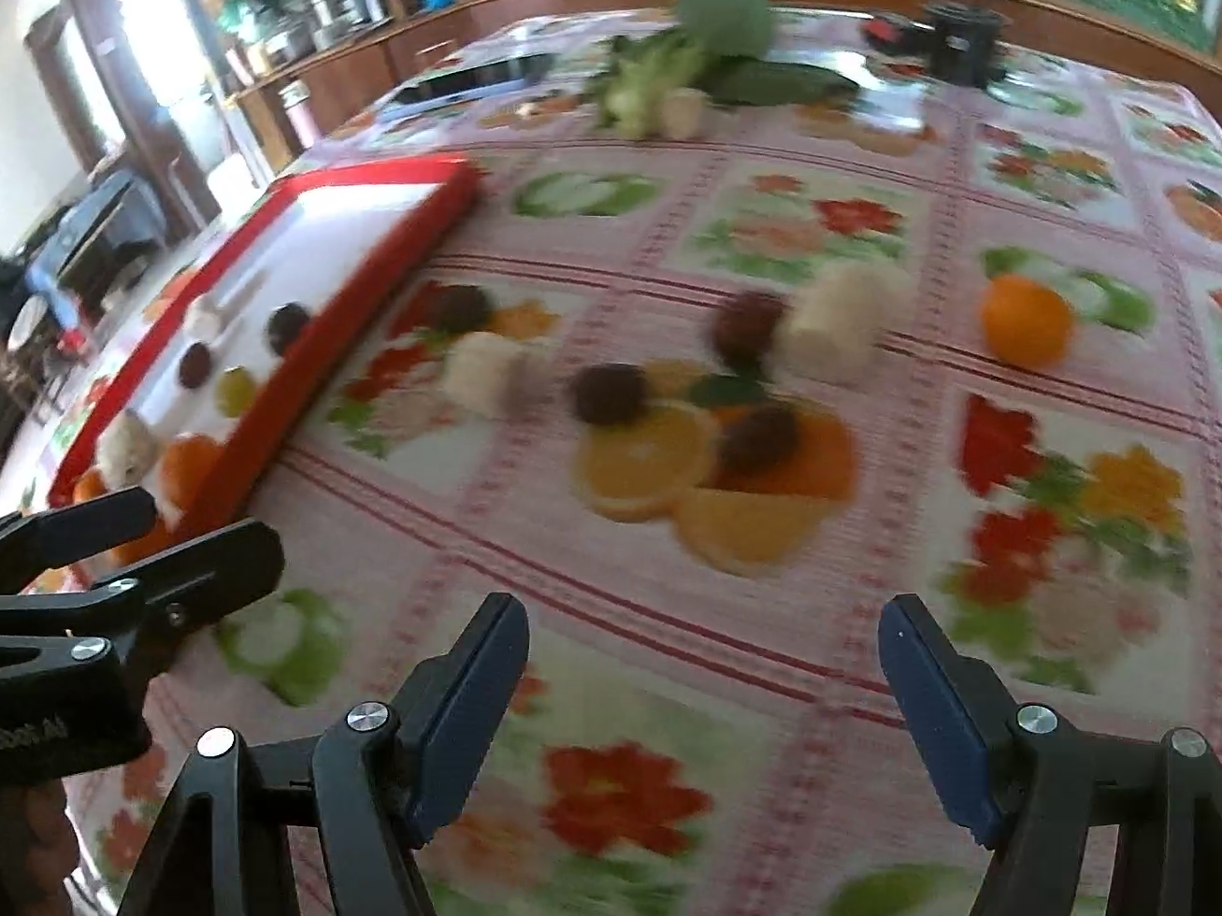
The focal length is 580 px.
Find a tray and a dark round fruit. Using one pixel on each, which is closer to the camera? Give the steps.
Tray: at (409, 224), depth ≈ 23.2 cm
Dark round fruit: at (607, 393), depth ≈ 17.8 cm
Depths: 17.8 < 23.2
Closer: dark round fruit
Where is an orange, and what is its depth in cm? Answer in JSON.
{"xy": [1027, 322], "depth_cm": 16.5}
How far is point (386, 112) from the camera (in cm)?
40.8
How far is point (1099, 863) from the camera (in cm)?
9.1
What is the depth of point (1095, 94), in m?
0.317
